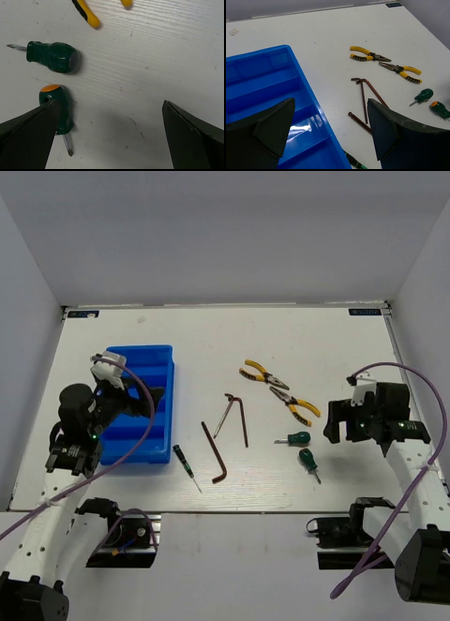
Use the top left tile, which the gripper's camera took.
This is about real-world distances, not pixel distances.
Give me the direct distance from the point at 177,126 to the point at 80,146.
Answer: 171 millimeters
How far does the point at 97,89 lie from the point of view of this shot?
Answer: 236 millimeters
In this picture, how far from the camera is the point at 71,85?
Answer: 242 millimeters
What is the direct line distance between the point at 71,85 and the point at 194,66?
Answer: 147 millimeters
Between the point at 80,146 and the point at 194,66, what's closest to the camera?
Answer: The point at 194,66
I'd like the distance from the camera to the point at 177,126.
Answer: 116 millimeters
Need depth of the point at 22,74 from the camera.
Answer: 253 millimeters
